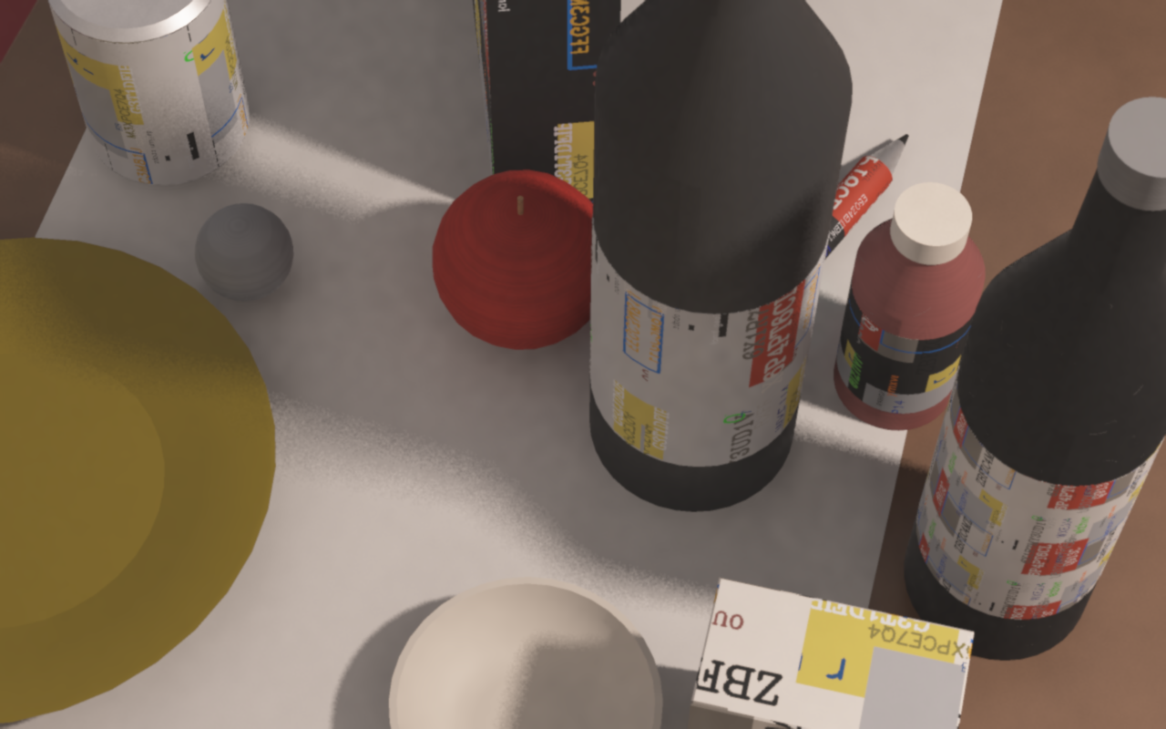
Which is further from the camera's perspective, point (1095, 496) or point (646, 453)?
point (646, 453)

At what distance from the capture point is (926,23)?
1.084m

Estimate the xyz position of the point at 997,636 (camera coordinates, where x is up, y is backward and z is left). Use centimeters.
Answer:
(-10.8, -89.6, -16.4)

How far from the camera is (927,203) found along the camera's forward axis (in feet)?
2.880

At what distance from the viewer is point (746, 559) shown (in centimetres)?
93.7

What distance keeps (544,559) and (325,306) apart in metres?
0.157

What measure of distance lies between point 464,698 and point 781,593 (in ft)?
0.481

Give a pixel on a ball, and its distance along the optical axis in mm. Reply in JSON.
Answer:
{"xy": [243, 251], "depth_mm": 967}

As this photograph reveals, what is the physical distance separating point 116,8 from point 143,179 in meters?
0.103

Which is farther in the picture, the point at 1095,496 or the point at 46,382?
the point at 46,382

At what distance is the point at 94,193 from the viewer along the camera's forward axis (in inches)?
40.56

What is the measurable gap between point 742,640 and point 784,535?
0.127 meters

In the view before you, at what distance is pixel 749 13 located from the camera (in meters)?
0.716

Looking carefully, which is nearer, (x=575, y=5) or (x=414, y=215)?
(x=575, y=5)

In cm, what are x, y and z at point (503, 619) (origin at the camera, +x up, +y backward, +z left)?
(-10.2, -90.8, 3.2)

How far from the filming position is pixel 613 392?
0.897m

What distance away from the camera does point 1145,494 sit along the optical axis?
3.131ft

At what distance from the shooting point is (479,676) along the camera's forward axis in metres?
0.905
